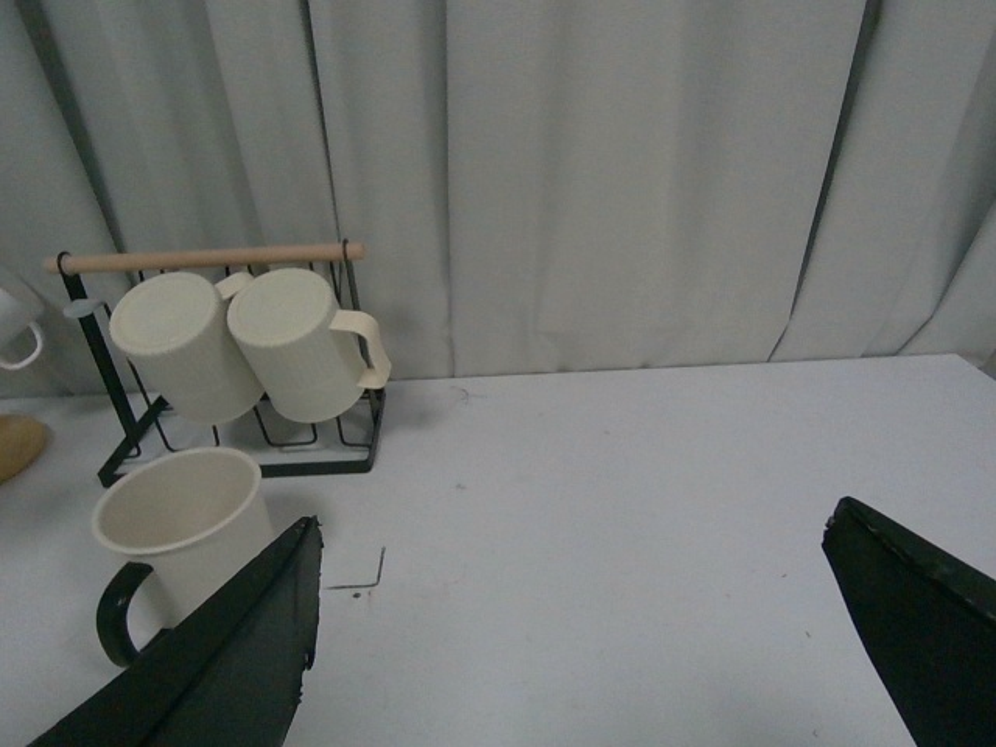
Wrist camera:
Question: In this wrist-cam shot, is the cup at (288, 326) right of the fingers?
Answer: nope

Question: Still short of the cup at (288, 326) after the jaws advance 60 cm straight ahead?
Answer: nope

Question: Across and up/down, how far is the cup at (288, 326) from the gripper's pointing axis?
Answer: left: 15.3 cm, then down: 11.0 cm

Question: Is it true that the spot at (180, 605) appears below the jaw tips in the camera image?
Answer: yep

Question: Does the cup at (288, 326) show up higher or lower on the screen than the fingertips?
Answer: higher

